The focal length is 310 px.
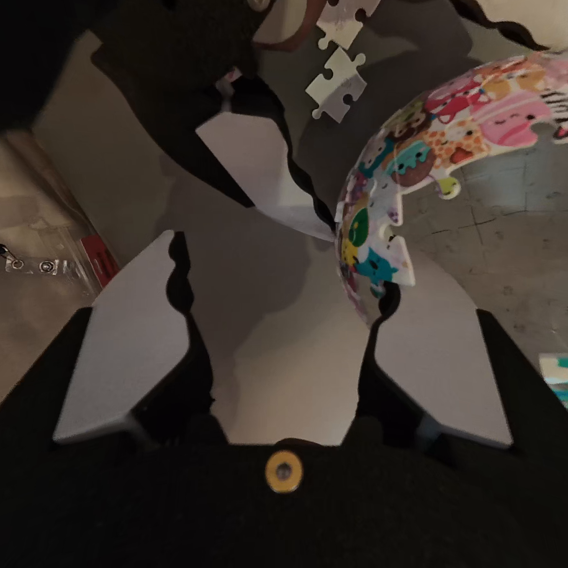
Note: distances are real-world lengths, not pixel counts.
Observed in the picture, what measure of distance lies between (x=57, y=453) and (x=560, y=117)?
0.418 feet

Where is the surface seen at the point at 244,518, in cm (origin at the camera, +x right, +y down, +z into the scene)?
(-0.6, 3.3, 4.7)

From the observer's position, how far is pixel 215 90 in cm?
10.0

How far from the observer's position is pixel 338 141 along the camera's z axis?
0.184m

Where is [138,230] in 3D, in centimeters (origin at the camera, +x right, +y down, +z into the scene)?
(-12.3, -4.9, 26.0)

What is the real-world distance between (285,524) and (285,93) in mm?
199

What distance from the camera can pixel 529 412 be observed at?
0.064 m

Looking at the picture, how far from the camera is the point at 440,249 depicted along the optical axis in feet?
0.303

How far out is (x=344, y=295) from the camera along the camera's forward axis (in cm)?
24.2

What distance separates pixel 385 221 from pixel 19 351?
24.5cm

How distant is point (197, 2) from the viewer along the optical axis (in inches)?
2.85

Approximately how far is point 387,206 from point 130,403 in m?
0.084

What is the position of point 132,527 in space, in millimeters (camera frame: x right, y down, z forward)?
(-21, 33, 47)

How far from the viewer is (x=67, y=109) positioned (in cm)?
21.7

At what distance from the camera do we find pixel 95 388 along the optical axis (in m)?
0.068

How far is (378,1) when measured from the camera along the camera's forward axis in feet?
0.468

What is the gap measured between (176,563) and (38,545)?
19mm

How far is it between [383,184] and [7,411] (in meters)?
0.108
